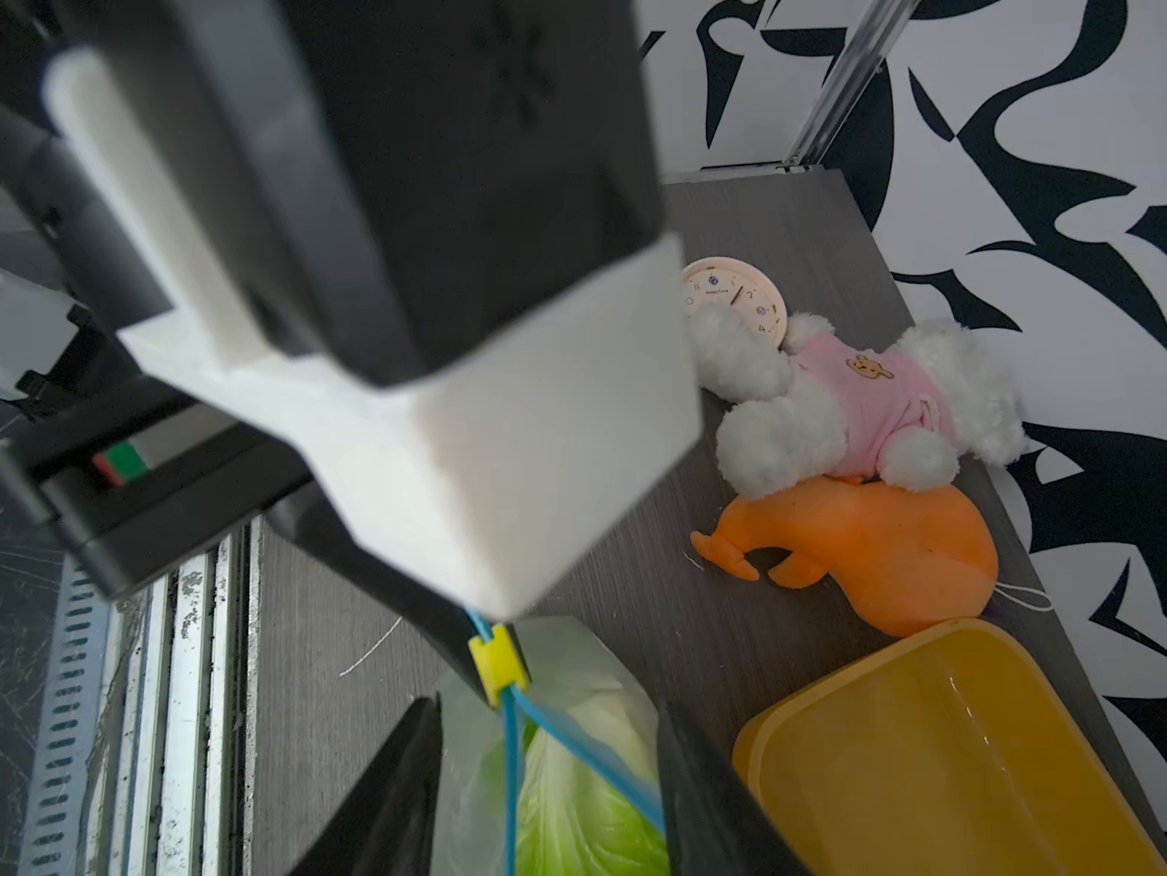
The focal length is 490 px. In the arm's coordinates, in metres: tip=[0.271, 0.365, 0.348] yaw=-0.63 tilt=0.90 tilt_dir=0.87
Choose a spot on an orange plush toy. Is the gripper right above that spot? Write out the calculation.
Orange plush toy: pixel (889, 547)
Going straight down, the gripper lands at: (526, 696)
Error right in the picture ≈ 0.269 m
Error up in the picture ≈ 0.098 m
Picture right, in the arm's axes = (cos(yaw), sin(yaw)) = (cos(-0.63), sin(-0.63)) = (0.808, -0.589)
Picture up, in the arm's axes = (-sin(yaw), cos(yaw)) = (0.589, 0.808)
Move = error right · picture right + error up · picture up = 0.269 · (0.808, -0.589) + 0.098 · (0.589, 0.808) = (0.275, -0.079) m
New position = tip + move = (0.271, 0.365) + (0.275, -0.079) = (0.546, 0.286) m
Length of the move = √(0.275² + (-0.079)²) = 0.286 m
Lined up (within 0.02 m)? 0.286 ≥ 0.02, so no
